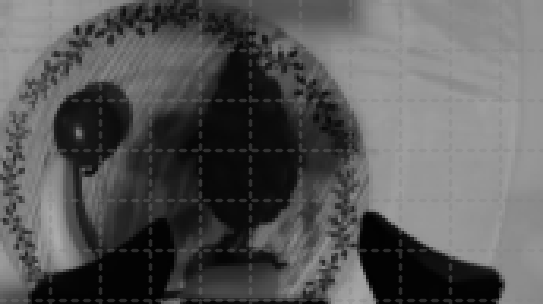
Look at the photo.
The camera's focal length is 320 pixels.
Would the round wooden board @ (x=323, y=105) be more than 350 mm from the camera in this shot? no
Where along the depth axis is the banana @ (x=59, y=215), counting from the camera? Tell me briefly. I'd say 167 mm.
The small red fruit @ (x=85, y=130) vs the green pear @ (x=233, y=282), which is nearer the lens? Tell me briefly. The small red fruit is the nearer one.
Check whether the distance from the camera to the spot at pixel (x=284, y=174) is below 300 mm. yes
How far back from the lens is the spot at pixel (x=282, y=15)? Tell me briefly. Estimated at 213 mm.
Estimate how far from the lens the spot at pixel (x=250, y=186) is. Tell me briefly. That's 179 mm.
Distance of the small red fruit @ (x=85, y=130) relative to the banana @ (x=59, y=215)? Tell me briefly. Around 65 mm.
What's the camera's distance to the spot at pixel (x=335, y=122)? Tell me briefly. Roughly 230 mm.
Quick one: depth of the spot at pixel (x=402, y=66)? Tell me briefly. Roughly 244 mm.
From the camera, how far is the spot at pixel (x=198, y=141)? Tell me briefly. It's about 214 mm away.
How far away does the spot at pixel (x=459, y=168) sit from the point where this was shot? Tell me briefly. I'd say 281 mm.
